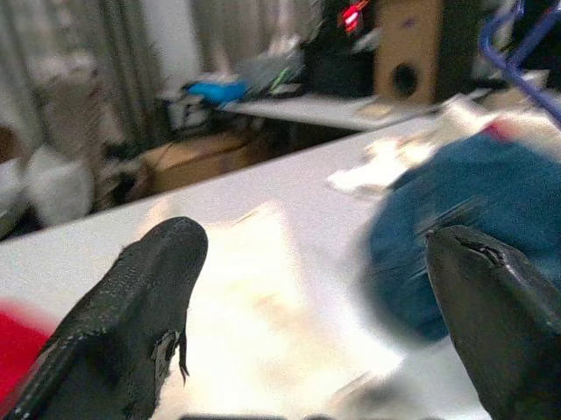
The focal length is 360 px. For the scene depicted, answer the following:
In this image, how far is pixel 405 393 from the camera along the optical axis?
236mm

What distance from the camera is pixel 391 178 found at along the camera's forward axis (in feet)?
1.852

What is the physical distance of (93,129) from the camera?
107.8 cm

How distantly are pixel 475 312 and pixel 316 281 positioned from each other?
10.91 inches

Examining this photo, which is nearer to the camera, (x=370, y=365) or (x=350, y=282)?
(x=370, y=365)

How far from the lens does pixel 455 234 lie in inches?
3.40

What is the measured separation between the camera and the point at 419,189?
1.184 feet

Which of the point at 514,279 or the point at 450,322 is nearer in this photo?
the point at 514,279

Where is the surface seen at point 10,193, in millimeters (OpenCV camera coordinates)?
(-735, -49, 953)

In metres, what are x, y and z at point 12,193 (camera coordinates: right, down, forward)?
(-0.733, -0.049, 0.956)

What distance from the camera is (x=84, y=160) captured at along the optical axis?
1.072 m

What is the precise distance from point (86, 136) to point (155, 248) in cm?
116.9

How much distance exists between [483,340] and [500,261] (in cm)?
1.9

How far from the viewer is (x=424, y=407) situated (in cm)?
22.7

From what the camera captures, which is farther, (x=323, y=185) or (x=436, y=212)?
(x=323, y=185)

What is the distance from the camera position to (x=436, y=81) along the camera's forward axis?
105.6 centimetres

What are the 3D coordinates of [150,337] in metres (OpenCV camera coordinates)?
(-0.025, 0.024, 0.068)

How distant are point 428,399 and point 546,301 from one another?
20.7 centimetres

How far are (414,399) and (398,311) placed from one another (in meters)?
0.067

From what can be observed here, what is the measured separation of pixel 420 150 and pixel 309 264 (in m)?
0.363

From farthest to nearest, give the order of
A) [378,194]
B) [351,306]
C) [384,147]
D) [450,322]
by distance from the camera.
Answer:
[384,147] > [378,194] > [351,306] > [450,322]

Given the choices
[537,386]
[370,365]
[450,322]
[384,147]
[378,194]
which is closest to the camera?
[537,386]

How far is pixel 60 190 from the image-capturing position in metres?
1.007
